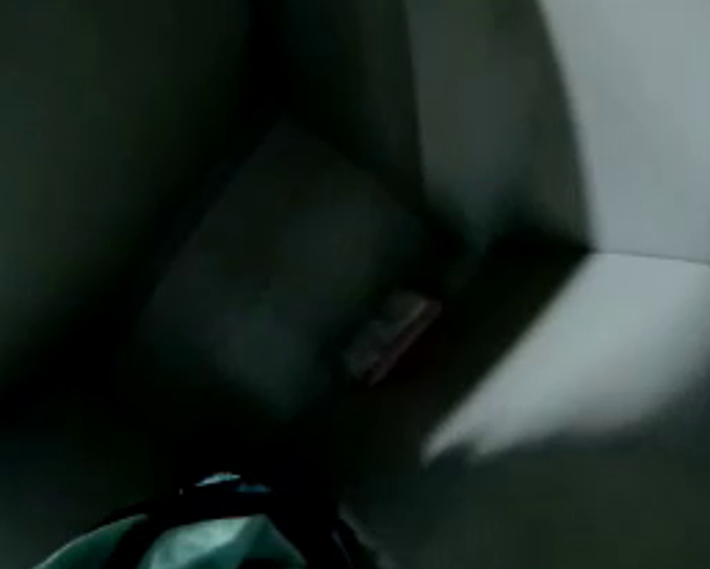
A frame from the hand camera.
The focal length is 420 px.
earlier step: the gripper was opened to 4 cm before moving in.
Q1. I need the actual distance from the spot @ x=385, y=335 to the spot at x=587, y=349, not the on-screen one. [centimetres] Digits only.
A1. 14.9

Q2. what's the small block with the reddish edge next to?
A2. a dark grey, flat-looking panel

Q3. Estimate the camera's range to the spot at x=537, y=189. [centimetres] Digits only.
A3. 21.0

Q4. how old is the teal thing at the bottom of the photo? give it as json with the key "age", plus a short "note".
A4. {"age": null, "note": "can't tell its age from a photo"}

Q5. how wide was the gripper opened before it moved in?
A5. it was opened to 4 cm.

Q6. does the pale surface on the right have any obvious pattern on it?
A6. no, it looks plain, with no clear pattern.

